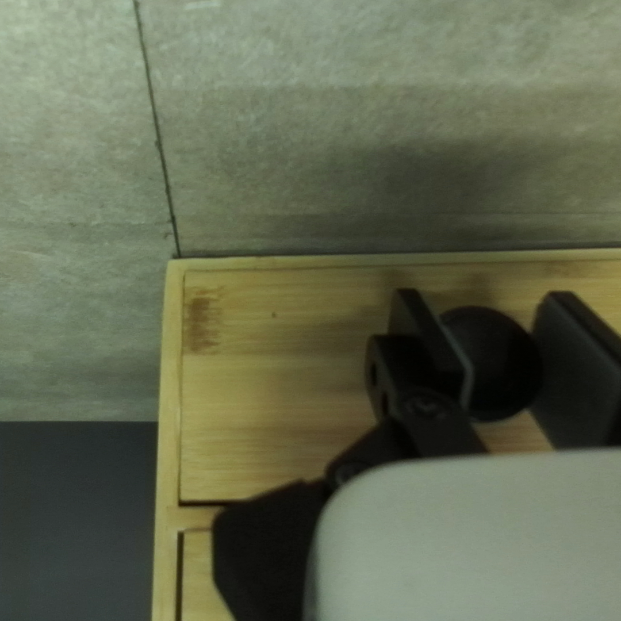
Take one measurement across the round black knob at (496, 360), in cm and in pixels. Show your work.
True size ≈ 2.8 cm
Endpoints: (481, 307), (512, 415)
Size in pixels = √((512 - 481)² + (415 - 307)²) = 112 px
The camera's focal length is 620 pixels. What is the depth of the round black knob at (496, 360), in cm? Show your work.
Depth = focal length · true size / size in pixels = 620 · 2.8 / 112 = 15.5 cm
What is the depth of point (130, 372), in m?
0.34
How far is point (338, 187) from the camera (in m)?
0.17
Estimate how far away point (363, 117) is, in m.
0.14
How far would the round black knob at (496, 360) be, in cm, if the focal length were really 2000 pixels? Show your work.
Depth = focal length · true size / size in pixels = 2000 · 2.8 / 112 = 50.0 cm
